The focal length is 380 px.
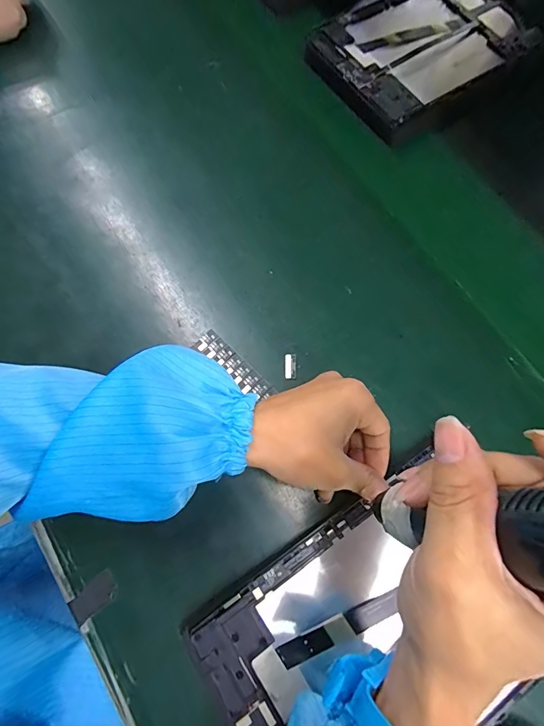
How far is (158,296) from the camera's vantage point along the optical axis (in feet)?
1.05

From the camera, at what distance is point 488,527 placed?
137 mm

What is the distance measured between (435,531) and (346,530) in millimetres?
134

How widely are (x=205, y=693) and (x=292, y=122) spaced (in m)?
0.49

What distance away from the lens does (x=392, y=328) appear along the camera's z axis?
32.9cm

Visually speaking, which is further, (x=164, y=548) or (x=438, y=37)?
(x=438, y=37)

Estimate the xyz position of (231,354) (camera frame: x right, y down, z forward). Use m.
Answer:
(-0.033, -0.007, 0.311)

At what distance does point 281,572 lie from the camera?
0.26m

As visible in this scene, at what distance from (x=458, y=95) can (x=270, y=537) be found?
46.3 centimetres

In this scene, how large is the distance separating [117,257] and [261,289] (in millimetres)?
129

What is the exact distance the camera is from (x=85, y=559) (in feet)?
0.87

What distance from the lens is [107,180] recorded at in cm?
35.4

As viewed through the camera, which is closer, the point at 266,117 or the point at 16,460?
the point at 16,460

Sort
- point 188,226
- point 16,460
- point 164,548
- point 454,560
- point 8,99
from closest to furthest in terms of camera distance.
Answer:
point 454,560
point 16,460
point 164,548
point 188,226
point 8,99

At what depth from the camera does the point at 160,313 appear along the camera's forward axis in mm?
315

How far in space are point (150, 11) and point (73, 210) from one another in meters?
0.26

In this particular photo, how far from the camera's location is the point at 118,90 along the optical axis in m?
0.40

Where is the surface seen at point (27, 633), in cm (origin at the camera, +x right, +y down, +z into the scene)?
(-16.3, 18.0, 25.3)

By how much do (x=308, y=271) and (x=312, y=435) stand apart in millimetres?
169

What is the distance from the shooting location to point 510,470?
0.510ft

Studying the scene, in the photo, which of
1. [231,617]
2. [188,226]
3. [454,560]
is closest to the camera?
[454,560]

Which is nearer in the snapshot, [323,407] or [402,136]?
[323,407]

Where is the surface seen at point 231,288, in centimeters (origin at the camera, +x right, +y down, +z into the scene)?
(-3.6, -6.6, 33.0)
